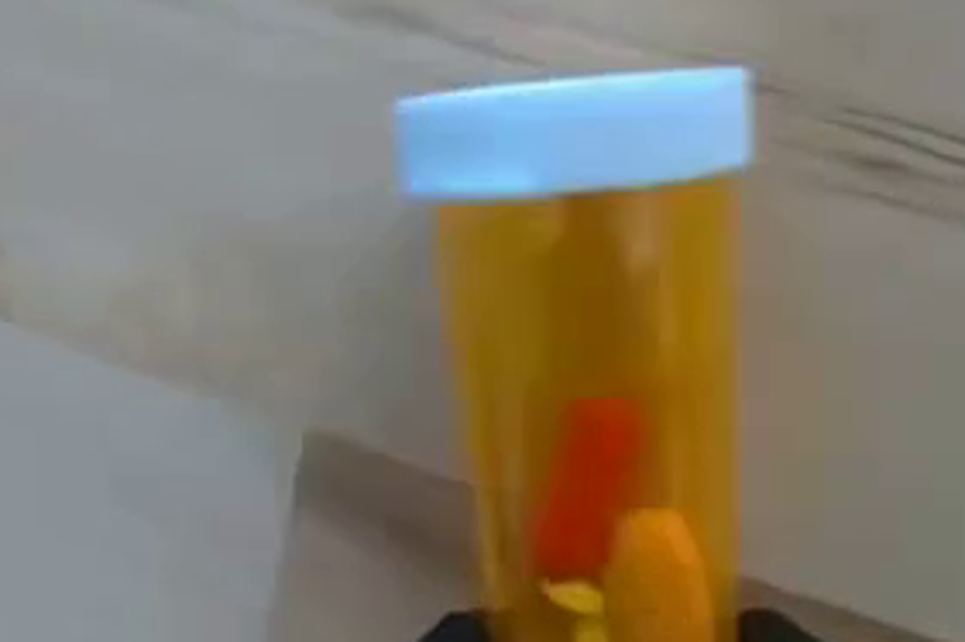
Question: The white cap length (inches)? Number only.
Answer: 1.1

Question: Measure how far the white cap @ (637, 128) and the orange medicine bottle @ (575, 173) are from each other. I need it in inches. Number only.
Answer: 0.2

Question: Where along the depth axis is the orange medicine bottle, counting from the camera (inches)? Number only.
Answer: 3.2

